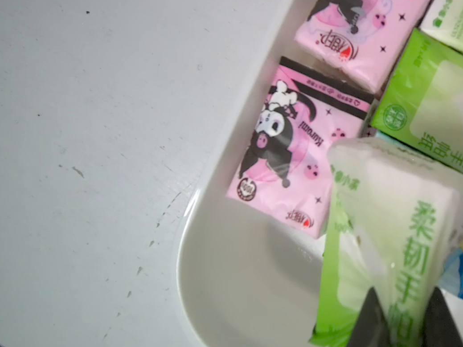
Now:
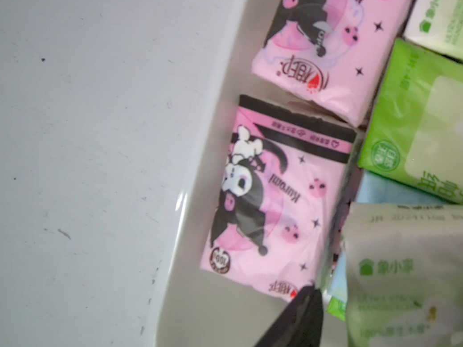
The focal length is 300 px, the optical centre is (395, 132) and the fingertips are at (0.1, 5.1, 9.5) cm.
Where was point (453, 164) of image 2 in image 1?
[448, 128]
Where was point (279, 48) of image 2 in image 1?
[320, 22]
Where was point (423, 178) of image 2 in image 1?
[423, 138]
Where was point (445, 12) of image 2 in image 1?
[454, 14]
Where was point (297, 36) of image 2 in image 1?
[337, 16]
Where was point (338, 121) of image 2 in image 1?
[360, 87]
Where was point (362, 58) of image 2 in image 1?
[386, 39]
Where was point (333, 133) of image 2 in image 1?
[356, 94]
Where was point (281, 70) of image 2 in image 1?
[320, 40]
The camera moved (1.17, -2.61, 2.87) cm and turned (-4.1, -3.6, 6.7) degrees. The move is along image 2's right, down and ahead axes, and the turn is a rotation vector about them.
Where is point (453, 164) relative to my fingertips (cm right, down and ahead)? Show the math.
In image 1: (448, 128)
Lens distortion: small
Without the rotation = (448, 128) rotated by (4.1, 3.6, -6.7) degrees = (466, 99)
Shift in y = 99 - 164 = -65 px
Pixels from centre = 99 - 132 = -33 px
Depth = (focal length × move down - pixels from centre × move ahead) / shift = (300 × (-2.61) - (-33) × 2.87) / (-65) = (-783 - (-94.71)) / (-65) = -688.29 / (-65) = 10.6 cm
Right of the camera = (x - centre x) × depth / focal length = (453 - 395) × 10.6 / 300 = 2.0 cm
Down from the camera = (y - centre y) × depth / focal length = (164 - 132) × 10.6 / 300 = 1.1 cm
From the fingertips = (right, down, depth) - fingertips = (2.0, 1.1, 10.6) - (0.1, 5.1, 9.5) = (1.9, -4.0, 1.1) cm
Is that point where the fingertips would close? no
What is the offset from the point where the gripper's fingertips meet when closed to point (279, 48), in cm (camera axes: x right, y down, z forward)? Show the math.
In image 1: (320, 22)
Lens distortion: small
Without the rotation = (320, 22) rotated by (4.1, 3.6, -6.7) degrees = (324, 8)
Shift in x = 324 - 279 = 45 px
Pixels from centre = 324 - 395 = -71 px
Depth = (focal length × move right - pixels from centre × move ahead) / shift = (300 × 1.17 - (-71) × 2.87) / 45 = (351 - (-203.77)) / 45 = 554.77 / 45 = 12.3 cm
Right of the camera ≈ -4.8 cm
Down from the camera ≈ -3.2 cm
From the fingertips = (right, down, depth) - fingertips = (-4.8, -3.2, 12.3) - (0.1, 5.1, 9.5) = (-4.9, -8.3, 2.8) cm
Is that point where the fingertips would close? no
